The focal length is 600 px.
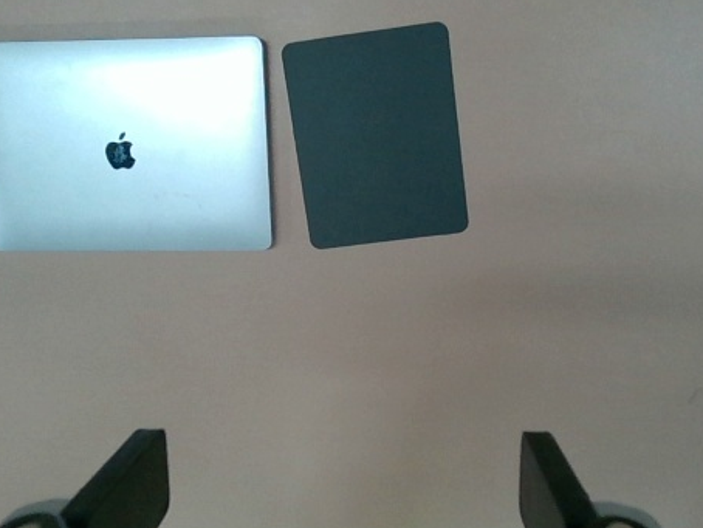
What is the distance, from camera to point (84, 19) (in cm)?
59.0

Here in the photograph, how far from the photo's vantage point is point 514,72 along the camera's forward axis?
0.568m

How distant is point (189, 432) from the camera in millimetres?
685

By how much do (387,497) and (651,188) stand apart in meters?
0.438

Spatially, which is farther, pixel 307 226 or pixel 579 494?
pixel 307 226

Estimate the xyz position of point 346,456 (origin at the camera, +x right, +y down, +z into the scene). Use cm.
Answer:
(-0.5, 21.3, 67.7)

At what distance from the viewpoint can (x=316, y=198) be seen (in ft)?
2.012

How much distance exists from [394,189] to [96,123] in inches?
12.08

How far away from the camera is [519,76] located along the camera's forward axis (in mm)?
569

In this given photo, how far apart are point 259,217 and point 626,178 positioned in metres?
0.373

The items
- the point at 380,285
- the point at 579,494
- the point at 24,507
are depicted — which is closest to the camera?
the point at 579,494

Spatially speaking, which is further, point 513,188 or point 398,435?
point 398,435

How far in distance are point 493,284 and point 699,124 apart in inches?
10.09

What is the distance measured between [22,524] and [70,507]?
0.48 inches

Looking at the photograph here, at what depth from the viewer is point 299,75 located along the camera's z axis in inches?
23.05

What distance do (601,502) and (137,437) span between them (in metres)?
0.652

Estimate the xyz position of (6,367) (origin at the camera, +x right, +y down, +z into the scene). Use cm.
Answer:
(-38.0, 11.4, 68.4)

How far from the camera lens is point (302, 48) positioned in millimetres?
579

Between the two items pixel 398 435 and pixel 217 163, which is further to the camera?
pixel 398 435

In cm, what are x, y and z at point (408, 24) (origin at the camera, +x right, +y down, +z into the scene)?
(5.5, -23.2, 56.6)

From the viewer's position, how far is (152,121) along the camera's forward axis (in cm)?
60.3

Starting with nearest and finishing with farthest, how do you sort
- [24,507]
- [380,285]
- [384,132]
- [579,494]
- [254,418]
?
[579,494] → [384,132] → [380,285] → [254,418] → [24,507]

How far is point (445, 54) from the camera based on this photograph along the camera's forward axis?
57.0 cm
